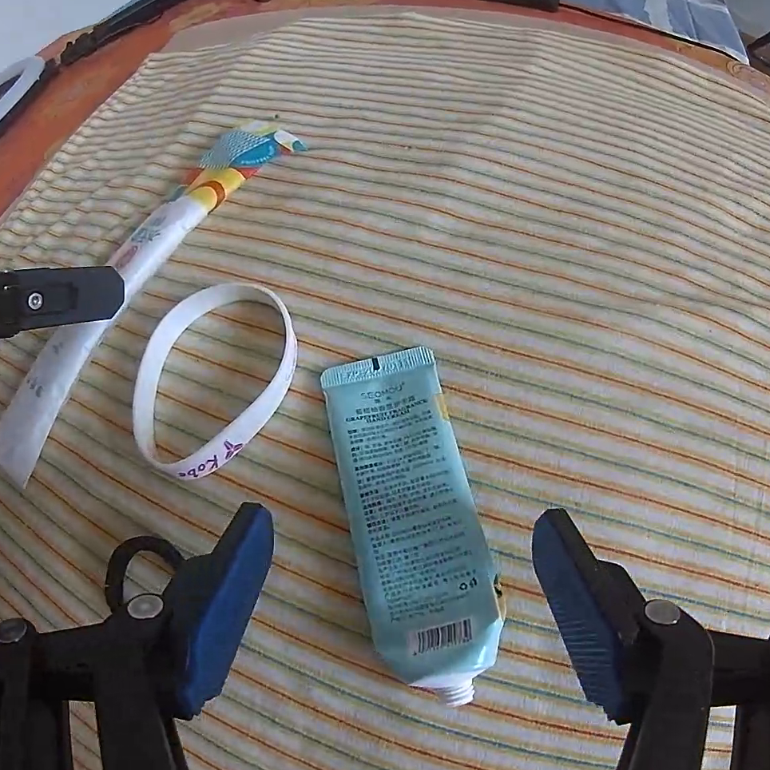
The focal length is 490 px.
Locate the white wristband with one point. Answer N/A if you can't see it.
column 214, row 381
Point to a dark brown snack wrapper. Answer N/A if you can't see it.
N/A
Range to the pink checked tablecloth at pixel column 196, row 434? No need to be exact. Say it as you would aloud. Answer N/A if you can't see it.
N/A
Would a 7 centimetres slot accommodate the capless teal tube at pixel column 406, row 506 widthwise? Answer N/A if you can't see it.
Yes.
